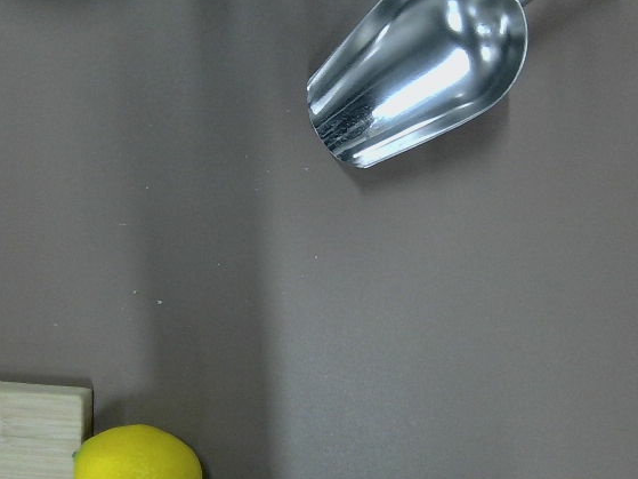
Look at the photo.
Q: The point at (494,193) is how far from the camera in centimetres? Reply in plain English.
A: Its depth is about 37.1 cm.
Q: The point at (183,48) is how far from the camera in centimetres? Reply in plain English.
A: Its depth is about 37.6 cm.
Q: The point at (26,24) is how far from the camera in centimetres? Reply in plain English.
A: Its depth is about 38.1 cm.
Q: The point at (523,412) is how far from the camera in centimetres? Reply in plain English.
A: Its depth is about 38.2 cm.
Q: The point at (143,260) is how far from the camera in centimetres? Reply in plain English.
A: Its depth is about 38.8 cm.
